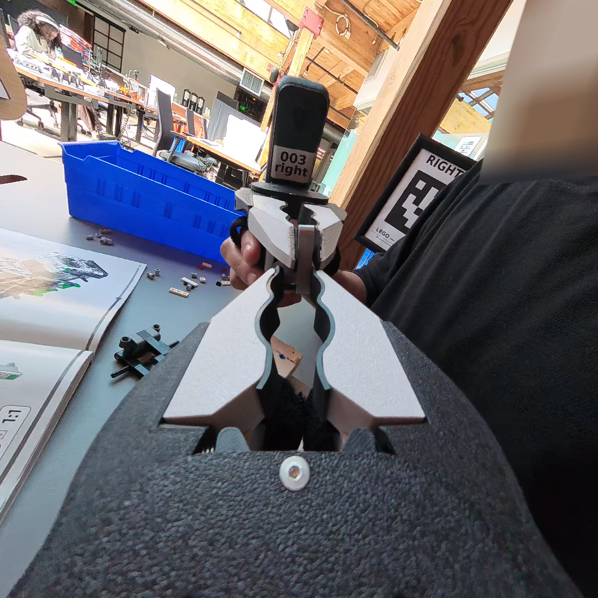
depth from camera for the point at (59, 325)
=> Around 21.6 cm.
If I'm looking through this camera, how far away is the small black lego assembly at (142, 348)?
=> Around 23.1 cm.
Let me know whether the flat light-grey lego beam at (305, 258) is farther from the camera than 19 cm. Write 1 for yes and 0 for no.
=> 0
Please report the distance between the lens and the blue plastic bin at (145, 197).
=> Around 39.6 cm.
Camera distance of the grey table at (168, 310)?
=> Around 31.3 cm.
